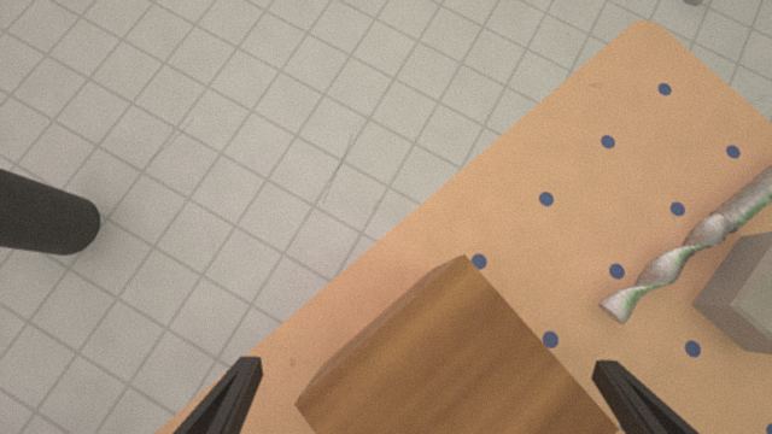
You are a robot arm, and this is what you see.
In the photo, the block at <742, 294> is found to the right of the gripper.
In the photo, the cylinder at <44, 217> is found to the left of the gripper.
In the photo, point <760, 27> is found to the right of the gripper.
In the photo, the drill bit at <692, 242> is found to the right of the gripper.
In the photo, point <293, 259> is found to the left of the gripper.
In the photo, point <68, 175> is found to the left of the gripper.
